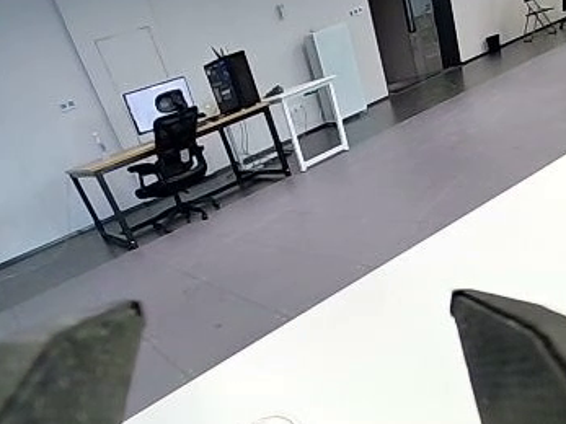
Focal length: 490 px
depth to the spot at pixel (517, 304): 8 centimeters
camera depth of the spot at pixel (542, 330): 7 centimeters
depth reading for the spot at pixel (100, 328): 8 centimeters
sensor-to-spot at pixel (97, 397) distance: 7 centimeters
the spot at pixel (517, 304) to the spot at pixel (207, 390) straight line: 39 centimeters
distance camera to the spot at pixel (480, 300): 9 centimeters
